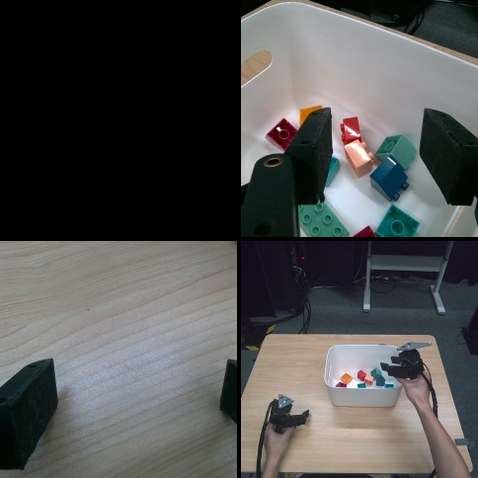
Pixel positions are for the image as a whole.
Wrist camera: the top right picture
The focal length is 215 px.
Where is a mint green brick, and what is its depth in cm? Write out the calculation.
Pixel: (397, 148)
Edges: (382, 142), (414, 158)
Size in pixels = √((414 − 382)² + (158 − 142)²) = 36 px
True size ≈ 4.3 cm
Distance from the camera = focal length × true size / size in pixels = 215 × 4.3 / 36 = 25.7 cm
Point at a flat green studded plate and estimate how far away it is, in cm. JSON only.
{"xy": [323, 220], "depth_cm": 21.3}
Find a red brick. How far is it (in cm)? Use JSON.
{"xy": [350, 129], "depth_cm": 26.3}
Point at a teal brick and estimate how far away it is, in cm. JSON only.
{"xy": [397, 223], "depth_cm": 21.1}
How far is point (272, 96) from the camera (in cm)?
29.1
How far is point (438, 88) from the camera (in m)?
0.187
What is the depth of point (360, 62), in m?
0.235
